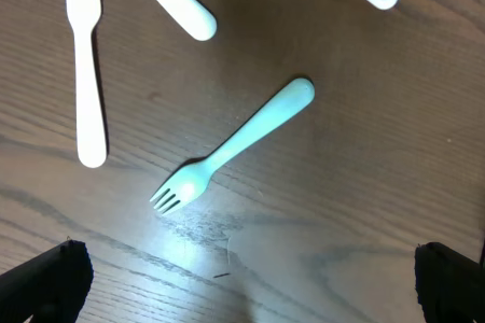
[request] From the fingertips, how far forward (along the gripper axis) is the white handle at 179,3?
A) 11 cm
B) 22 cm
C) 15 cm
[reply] B) 22 cm
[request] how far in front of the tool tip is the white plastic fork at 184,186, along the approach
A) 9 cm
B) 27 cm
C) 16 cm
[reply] C) 16 cm
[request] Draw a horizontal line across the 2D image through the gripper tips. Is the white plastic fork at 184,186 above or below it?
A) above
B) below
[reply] A) above
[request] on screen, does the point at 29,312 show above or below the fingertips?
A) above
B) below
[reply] B) below
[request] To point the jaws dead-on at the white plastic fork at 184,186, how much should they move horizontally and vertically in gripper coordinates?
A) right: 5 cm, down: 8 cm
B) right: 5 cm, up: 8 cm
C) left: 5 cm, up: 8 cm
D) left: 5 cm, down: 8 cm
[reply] D) left: 5 cm, down: 8 cm
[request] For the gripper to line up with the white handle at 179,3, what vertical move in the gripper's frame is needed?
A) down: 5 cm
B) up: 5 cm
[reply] B) up: 5 cm
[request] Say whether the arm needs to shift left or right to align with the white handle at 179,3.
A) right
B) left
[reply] B) left
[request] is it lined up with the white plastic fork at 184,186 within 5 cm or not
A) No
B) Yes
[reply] A) No
